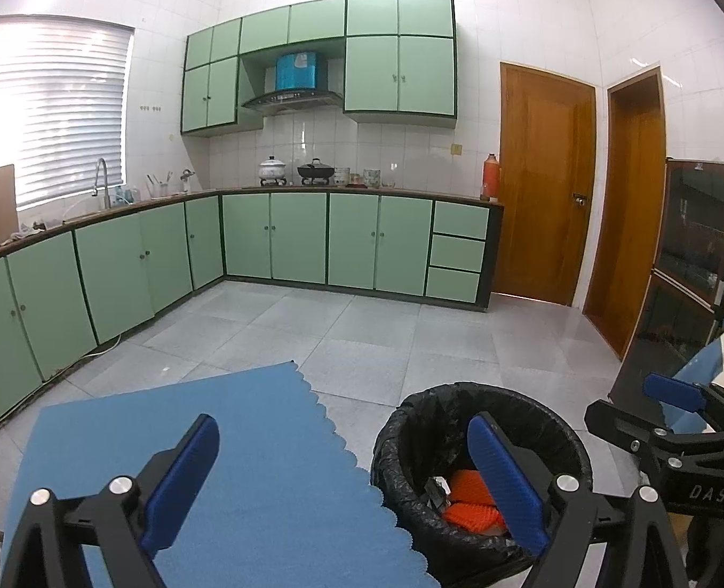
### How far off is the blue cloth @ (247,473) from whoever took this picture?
0.37 meters

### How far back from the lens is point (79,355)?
1.23 meters

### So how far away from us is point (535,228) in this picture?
2.37 meters

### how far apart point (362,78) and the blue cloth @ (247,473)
2.33 meters

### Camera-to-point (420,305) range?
2.24 meters

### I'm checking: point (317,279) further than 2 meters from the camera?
Yes

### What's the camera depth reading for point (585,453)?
0.38 meters

